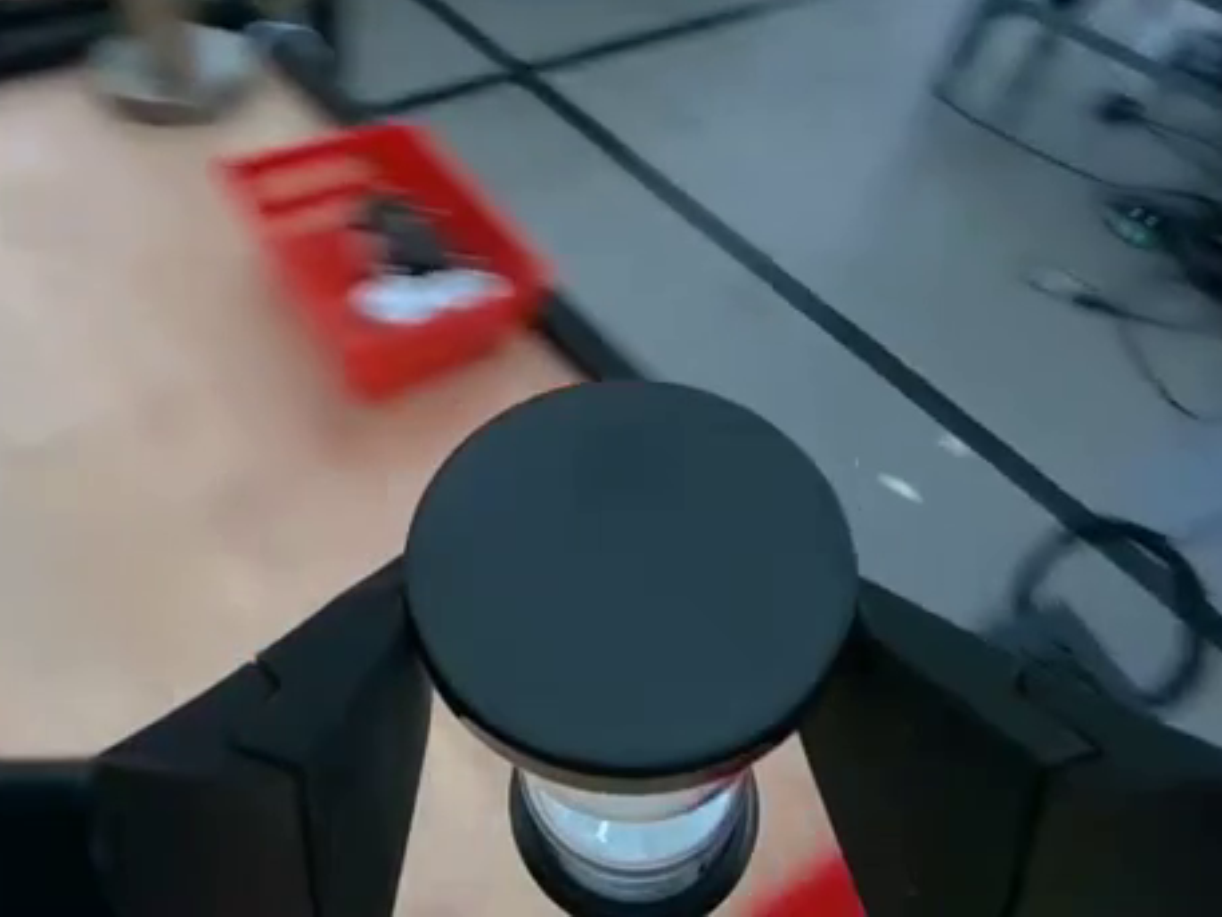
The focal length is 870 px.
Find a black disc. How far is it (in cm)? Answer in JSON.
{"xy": [632, 573], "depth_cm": 8.4}
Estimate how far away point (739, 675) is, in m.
0.078
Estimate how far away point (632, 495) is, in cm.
8.8
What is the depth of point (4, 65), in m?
0.561
